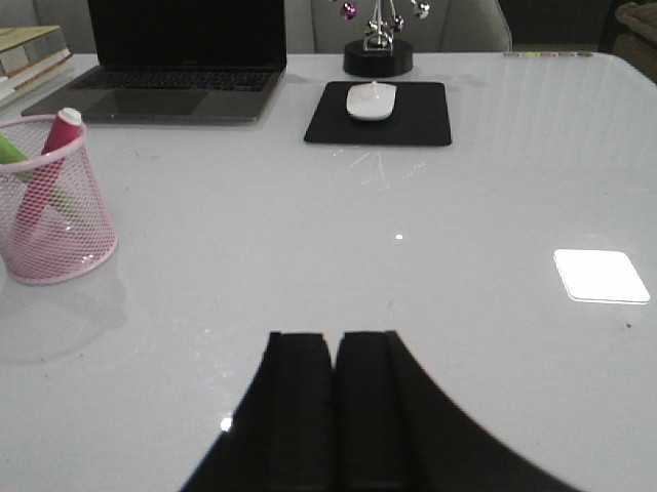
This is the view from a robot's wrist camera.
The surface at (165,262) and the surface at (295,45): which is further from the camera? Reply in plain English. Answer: Of the surface at (165,262) and the surface at (295,45), the one farther from the camera is the surface at (295,45).
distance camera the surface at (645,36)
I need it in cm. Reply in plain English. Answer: The scene depth at the surface at (645,36) is 135.7 cm.
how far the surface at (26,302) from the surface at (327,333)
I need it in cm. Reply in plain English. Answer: Going straight from the surface at (26,302) to the surface at (327,333) covers 21.7 cm.
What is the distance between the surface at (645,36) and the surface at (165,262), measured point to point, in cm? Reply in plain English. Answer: From the surface at (645,36) to the surface at (165,262) it is 147.8 cm.
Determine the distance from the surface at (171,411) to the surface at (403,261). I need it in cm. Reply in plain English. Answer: Straight-line distance, the surface at (171,411) to the surface at (403,261): 19.5 cm.
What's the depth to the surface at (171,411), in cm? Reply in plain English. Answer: Measured from the camera, the surface at (171,411) is 28.4 cm away.
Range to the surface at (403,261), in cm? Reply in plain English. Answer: The depth of the surface at (403,261) is 38.7 cm.
